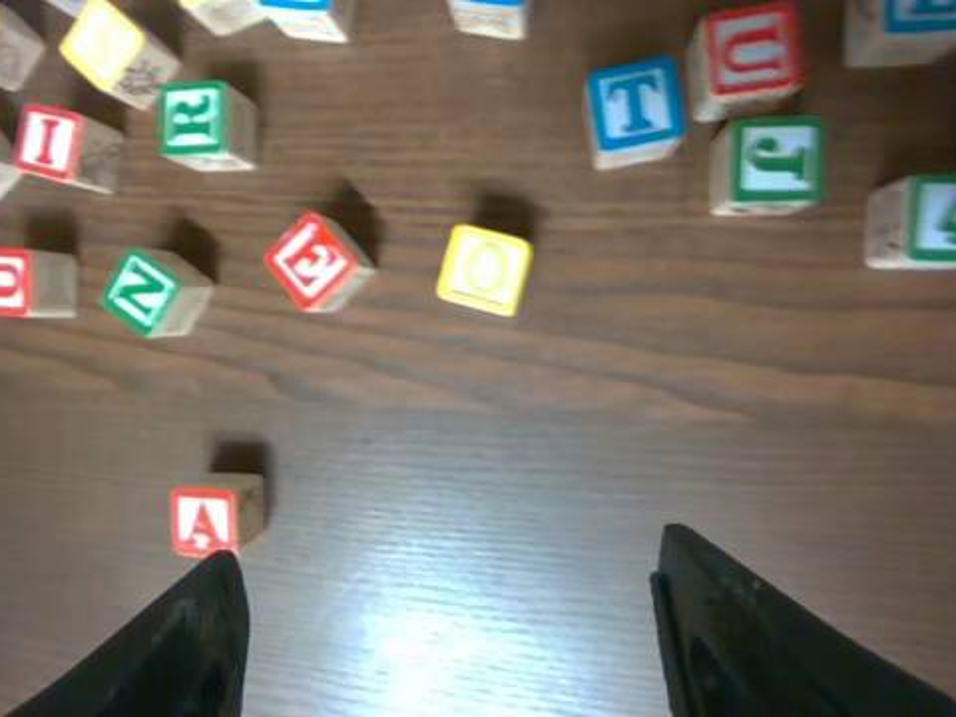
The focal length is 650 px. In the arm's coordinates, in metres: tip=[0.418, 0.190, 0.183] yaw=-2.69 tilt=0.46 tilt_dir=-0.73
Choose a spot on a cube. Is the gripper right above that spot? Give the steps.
Cube: at (488, 255)
Spot straight below the gripper: (514, 436)
Gap right in the image ≈ -0.008 m
Gap up in the image ≈ 0.073 m
Image right, in the arm's axes = (cos(yaw), sin(yaw)) = (cos(-2.69), sin(-2.69)) = (-0.900, -0.436)
Image up, in the arm's axes = (-sin(yaw), cos(yaw)) = (0.436, -0.900)
Move = gap right * image right + gap up * image up = -0.008 * (-0.900, -0.436) + 0.073 * (0.436, -0.900) = (0.039, -0.062) m
Target = tip + move = (0.418, 0.190) + (0.039, -0.062) = (0.457, 0.128) m
Length of the move = sqrt(0.039^2 + (-0.062)^2) = 0.073 m
Lined up (within 0.02 m)? 0.073 >= 0.02, so no
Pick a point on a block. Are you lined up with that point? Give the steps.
Block: at (941, 212)
Spot straight below the gripper: (514, 436)
Gap right in the image ≈ 0.147 m
Gap up in the image ≈ 0.085 m
Image right, in the arm's axes = (cos(yaw), sin(yaw)) = (cos(-2.69), sin(-2.69)) = (-0.900, -0.436)
Image up, in the arm's axes = (-sin(yaw), cos(yaw)) = (0.436, -0.900)
Move = gap right * image right + gap up * image up = 0.147 * (-0.900, -0.436) + 0.085 * (0.436, -0.900) = (-0.095, -0.141) m
Target = tip + move = (0.418, 0.190) + (-0.095, -0.141) = (0.323, 0.049) m
Length of the move = sqrt((-0.095)^2 + (-0.141)^2) = 0.170 m
Lined up (within 0.02 m)? 0.170 >= 0.02, so no
